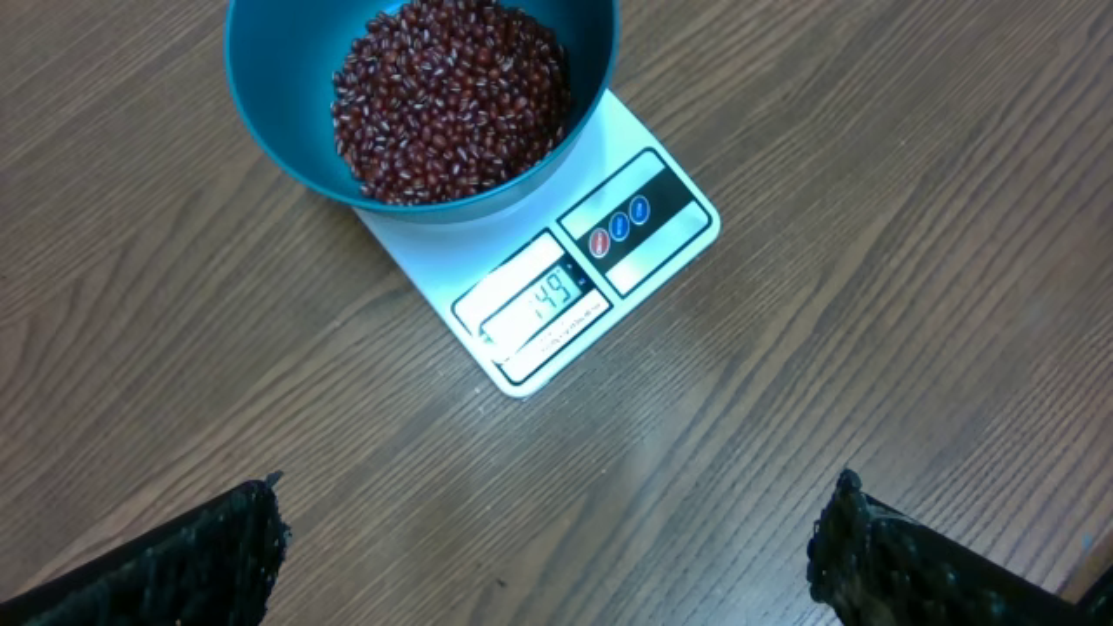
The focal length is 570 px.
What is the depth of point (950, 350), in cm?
30.8
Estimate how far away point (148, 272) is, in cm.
32.2
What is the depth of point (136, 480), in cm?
29.9
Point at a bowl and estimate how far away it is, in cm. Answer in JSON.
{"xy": [287, 35], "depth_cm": 26.6}
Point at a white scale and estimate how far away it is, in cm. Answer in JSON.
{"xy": [531, 275], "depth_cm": 29.9}
